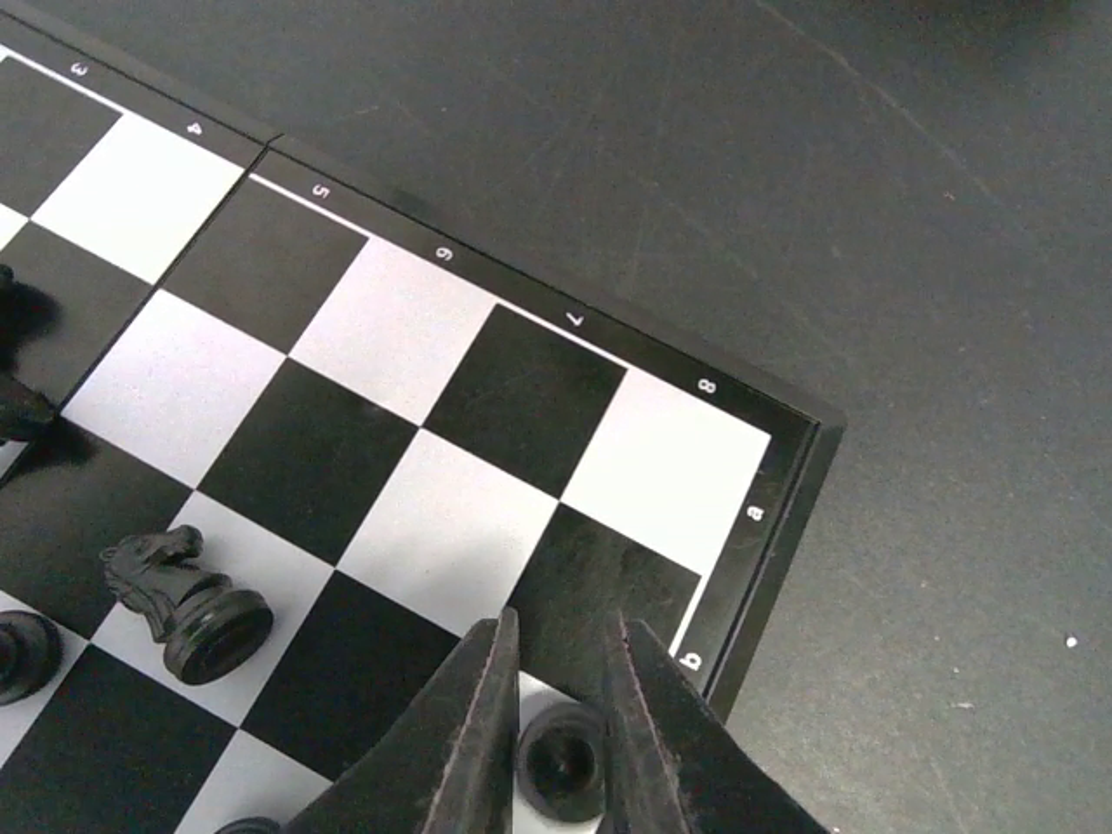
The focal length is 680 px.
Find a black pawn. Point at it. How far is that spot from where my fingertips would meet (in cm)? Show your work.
Where the fingertips would meet: at (563, 656), depth ~ 9.6 cm
Black pawn: at (28, 635), depth ~ 11.6 cm
Forward = object depth - fingertip depth = 11.6 - 9.6 = 2.0 cm
Right of the fingertips ~ -9.2 cm
Down from the fingertips ~ 0.4 cm
Distance = sqrt(forward**2 + right**2 + down**2) = sqrt(2.0**2 + (-9.2)**2 + 0.4**2) = 9.4 cm
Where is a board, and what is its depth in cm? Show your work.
Pixel: (410, 438)
Opposite edges: (61, 418), (840, 418)
Size in pixels = 840 - 61 = 779 px
Real size ~ 15.8 cm
Depth = focal length * real size / size in pixels = 680 * 15.8 / 779 = 13.8 cm
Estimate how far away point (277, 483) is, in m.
0.13
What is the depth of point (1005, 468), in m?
0.16
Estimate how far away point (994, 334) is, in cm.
17.0
